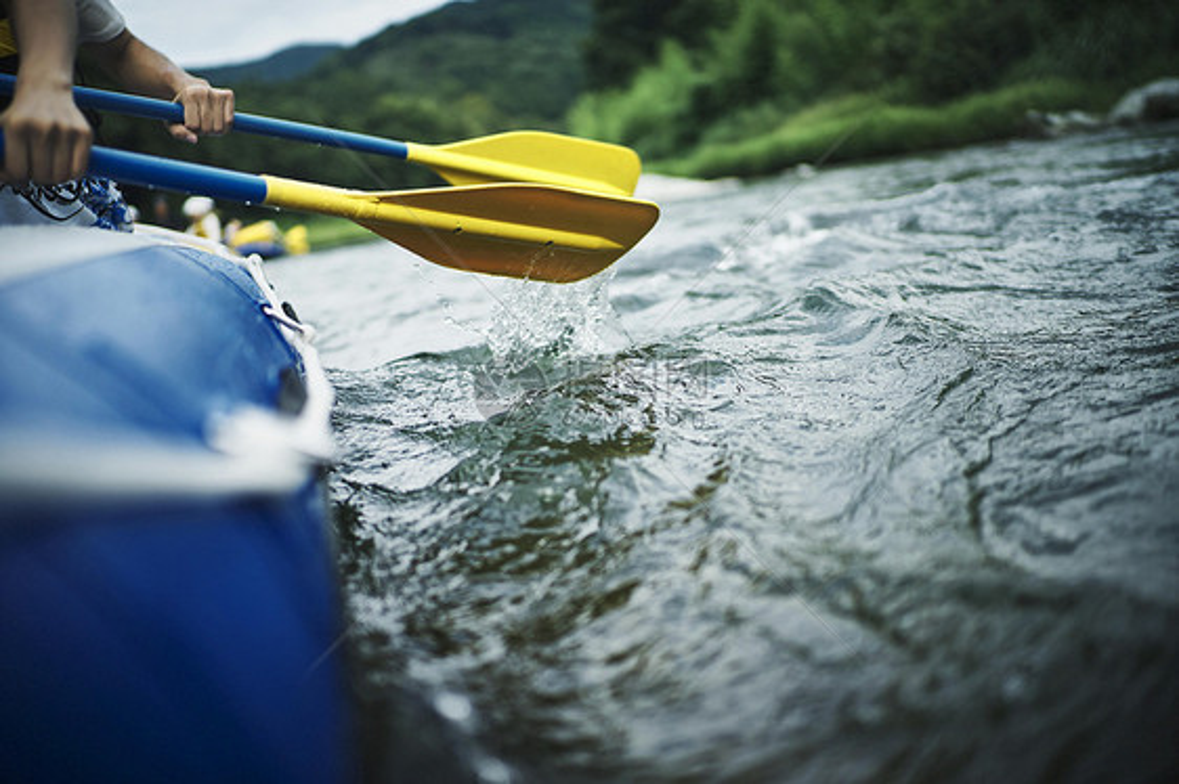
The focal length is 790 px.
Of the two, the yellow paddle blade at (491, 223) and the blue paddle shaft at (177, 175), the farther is the yellow paddle blade.
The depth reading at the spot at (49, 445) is 20.2 inches.
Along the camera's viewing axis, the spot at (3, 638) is 20.5 inches out.
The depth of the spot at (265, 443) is 21.6 inches.
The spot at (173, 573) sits 20.8 inches from the camera.
